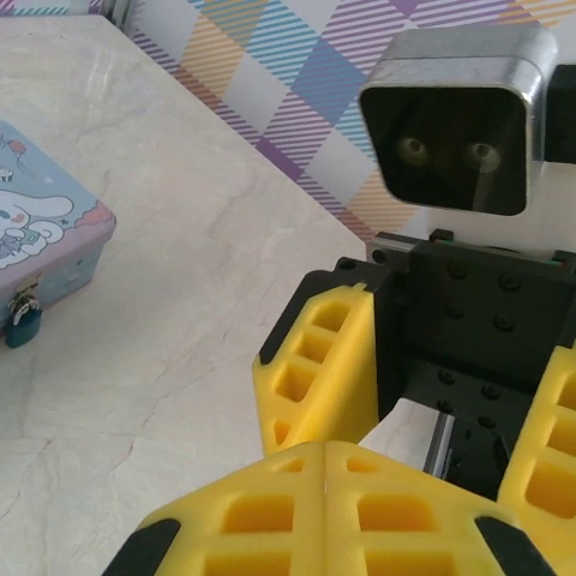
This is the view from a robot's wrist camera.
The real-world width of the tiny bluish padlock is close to 2.1 cm.
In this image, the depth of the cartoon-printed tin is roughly 32.1 cm.
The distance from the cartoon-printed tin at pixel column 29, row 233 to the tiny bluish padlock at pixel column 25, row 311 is 5.5 cm.
